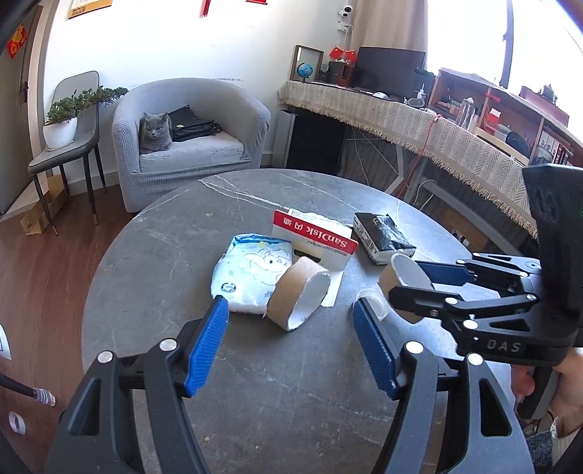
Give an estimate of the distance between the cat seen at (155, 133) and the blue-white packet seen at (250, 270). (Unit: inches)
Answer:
The estimated distance from the blue-white packet seen at (250, 270) to the cat seen at (155, 133) is 33 in.
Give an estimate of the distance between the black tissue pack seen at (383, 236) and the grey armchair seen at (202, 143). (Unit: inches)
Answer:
The estimated distance from the grey armchair seen at (202, 143) to the black tissue pack seen at (383, 236) is 37 in.
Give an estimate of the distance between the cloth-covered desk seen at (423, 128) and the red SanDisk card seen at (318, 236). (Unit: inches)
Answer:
The estimated distance from the red SanDisk card seen at (318, 236) to the cloth-covered desk seen at (423, 128) is 33 in.
